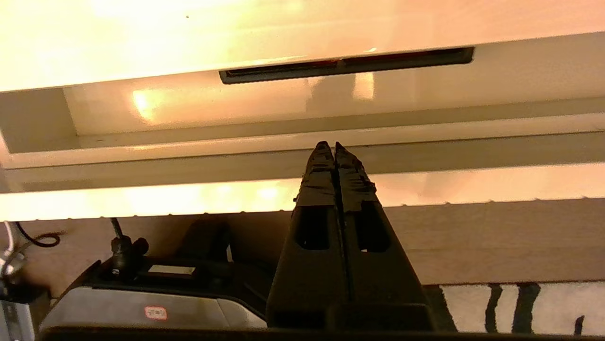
**Find the depth of the spot at pixel <147, 223>.**
Roughly 63.4 centimetres.

**Checking: how far is the spot at pixel <477, 324> from my camera right now?**
The spot at pixel <477, 324> sits about 67.5 centimetres away.

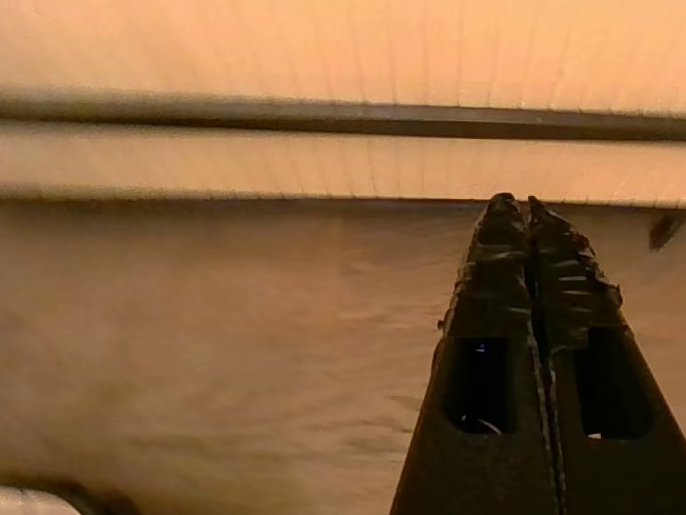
**Find the depth of the spot at pixel <389, 324>.**
Roughly 72.0 centimetres.

**Checking: how far is the spot at pixel <230, 369> from my camera right now?**
The spot at pixel <230, 369> sits about 72.4 centimetres away.

